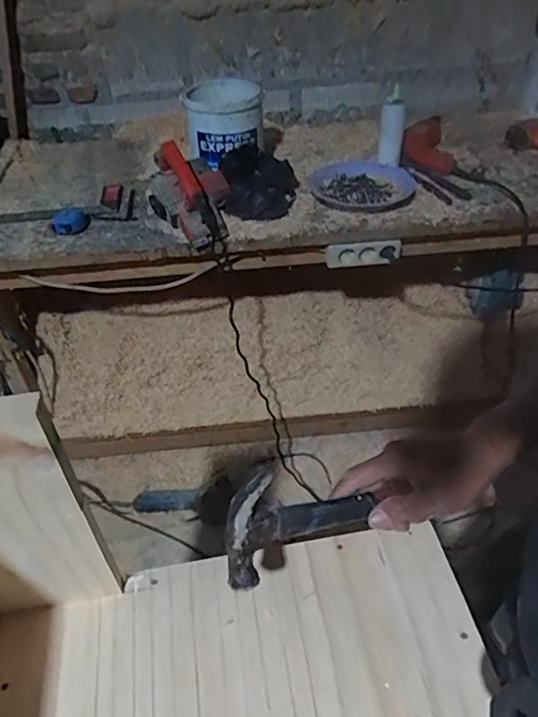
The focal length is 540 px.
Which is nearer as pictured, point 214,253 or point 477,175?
point 214,253

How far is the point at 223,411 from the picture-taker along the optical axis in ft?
4.95

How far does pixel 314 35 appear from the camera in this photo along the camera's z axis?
1.49 m

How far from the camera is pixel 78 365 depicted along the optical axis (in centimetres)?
145.6

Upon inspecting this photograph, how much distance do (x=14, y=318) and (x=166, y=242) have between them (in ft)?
1.76

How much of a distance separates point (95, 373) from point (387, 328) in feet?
2.79

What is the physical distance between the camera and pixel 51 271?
1098mm

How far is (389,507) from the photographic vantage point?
19.16 inches

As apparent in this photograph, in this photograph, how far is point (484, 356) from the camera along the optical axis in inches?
61.54

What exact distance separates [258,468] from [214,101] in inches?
38.42

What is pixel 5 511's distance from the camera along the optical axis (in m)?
0.43

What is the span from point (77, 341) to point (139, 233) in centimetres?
47.0

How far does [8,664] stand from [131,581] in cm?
12.9

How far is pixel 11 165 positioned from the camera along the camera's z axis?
1.33 m

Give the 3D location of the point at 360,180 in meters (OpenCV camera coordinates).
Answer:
(0.206, -0.399, 1.209)

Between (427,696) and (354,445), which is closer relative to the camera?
(427,696)

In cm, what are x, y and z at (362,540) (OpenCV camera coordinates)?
(10.3, 20.1, 59.7)

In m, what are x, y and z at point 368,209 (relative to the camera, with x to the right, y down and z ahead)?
(0.210, -0.314, 1.140)

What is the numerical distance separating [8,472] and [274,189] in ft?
2.99

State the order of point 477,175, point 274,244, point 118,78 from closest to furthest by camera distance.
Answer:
point 274,244 → point 477,175 → point 118,78

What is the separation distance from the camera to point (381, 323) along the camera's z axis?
162.9 centimetres

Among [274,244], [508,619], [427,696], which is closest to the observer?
[508,619]

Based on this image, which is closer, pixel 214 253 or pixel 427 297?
pixel 214 253
